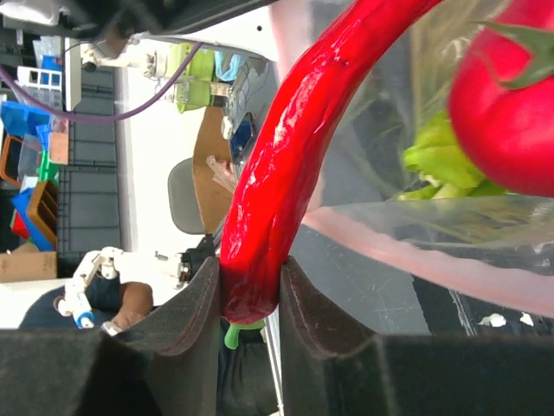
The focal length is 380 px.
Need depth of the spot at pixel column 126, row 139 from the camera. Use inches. 100.0
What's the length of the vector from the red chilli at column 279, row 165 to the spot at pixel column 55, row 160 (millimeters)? 2571
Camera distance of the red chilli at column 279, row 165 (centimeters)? 11.2
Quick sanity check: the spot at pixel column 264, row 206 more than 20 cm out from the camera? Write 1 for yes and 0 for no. 0
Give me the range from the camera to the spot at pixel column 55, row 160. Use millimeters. 2262
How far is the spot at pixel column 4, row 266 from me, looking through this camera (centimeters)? 198.5
